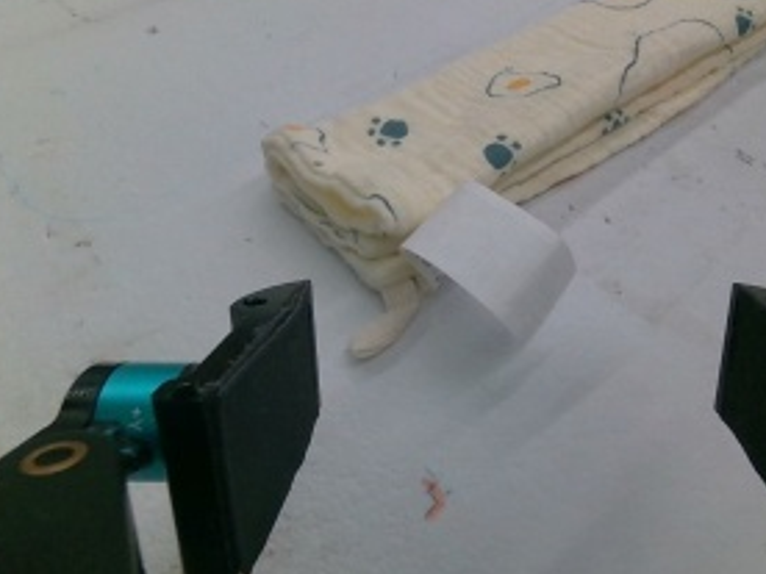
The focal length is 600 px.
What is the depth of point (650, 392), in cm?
18.0
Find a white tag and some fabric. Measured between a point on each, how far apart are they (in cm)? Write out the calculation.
White tag: pixel (484, 245), depth ≈ 16.8 cm
Fabric: pixel (520, 117), depth ≈ 21.6 cm
Offset in the image plane ≈ 5.2 cm
Depth offset = 21.6 − 16.8 = 4.8 cm
Straight-line distance = √(offset in the image plane² + depth offset²) = √(5.2² + 4.8²) = 7.1 cm
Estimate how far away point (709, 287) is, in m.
0.21
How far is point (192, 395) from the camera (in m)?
0.07
